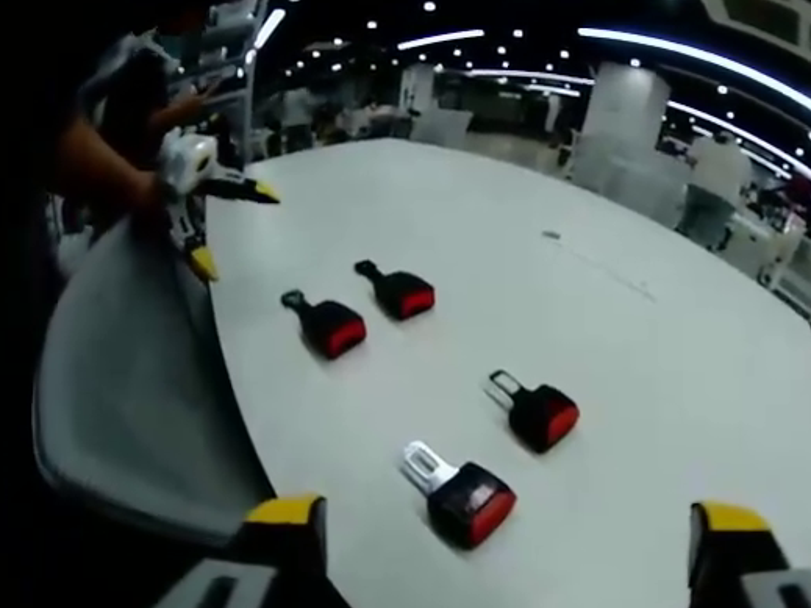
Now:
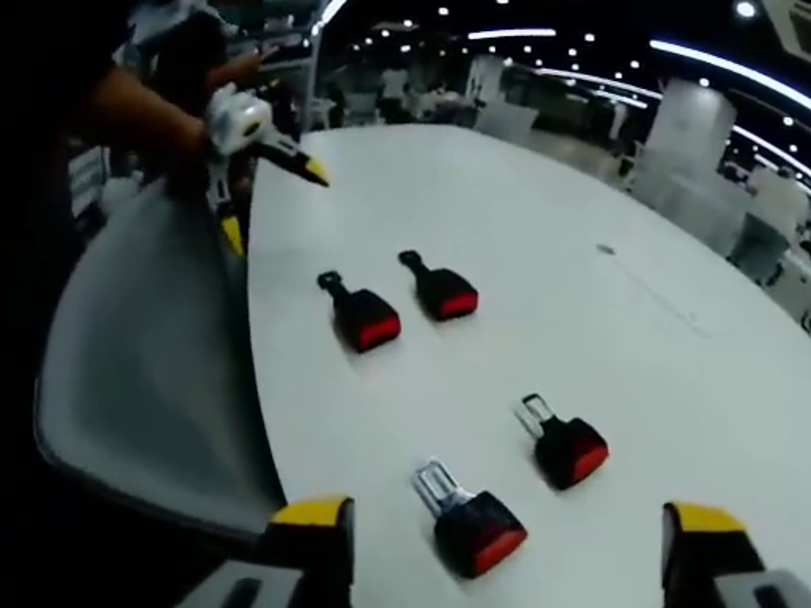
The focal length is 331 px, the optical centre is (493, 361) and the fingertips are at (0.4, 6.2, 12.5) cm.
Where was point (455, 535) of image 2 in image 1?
[448, 510]
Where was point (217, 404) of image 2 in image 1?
[202, 421]
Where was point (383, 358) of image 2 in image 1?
[353, 361]
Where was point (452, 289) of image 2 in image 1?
[409, 289]
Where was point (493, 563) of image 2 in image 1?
[488, 531]
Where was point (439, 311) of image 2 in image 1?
[400, 311]
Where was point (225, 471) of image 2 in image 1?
[218, 476]
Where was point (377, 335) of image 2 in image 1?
[345, 340]
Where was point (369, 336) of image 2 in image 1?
[338, 343]
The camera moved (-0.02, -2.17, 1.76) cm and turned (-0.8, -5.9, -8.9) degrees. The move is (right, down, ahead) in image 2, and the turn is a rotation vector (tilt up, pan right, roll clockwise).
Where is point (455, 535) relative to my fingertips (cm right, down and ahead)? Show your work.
Same point in image 1: (448, 510)
Lens distortion: too large to triangulate
Estimated depth ≈ 18.7 cm
Right of the camera ≈ -2.4 cm
Down from the camera ≈ 11.0 cm
From the fingertips = (right, down, depth) − fingertips = (-2.4, 11.0, 18.7) − (0.4, 6.2, 12.5) = (-2.8, 4.8, 6.2) cm
Would the fingertips close on that exact spot? no
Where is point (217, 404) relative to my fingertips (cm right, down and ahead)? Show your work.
Same point in image 1: (202, 421)
Lens distortion: too large to triangulate
Estimated depth ≈ 20.0 cm
Right of the camera ≈ -22.6 cm
Down from the camera ≈ 3.5 cm
From the fingertips = (right, down, depth) − fingertips = (-22.6, 3.5, 20.0) − (0.4, 6.2, 12.5) = (-23.0, -2.7, 7.5) cm
Would the fingertips close on that exact spot? no
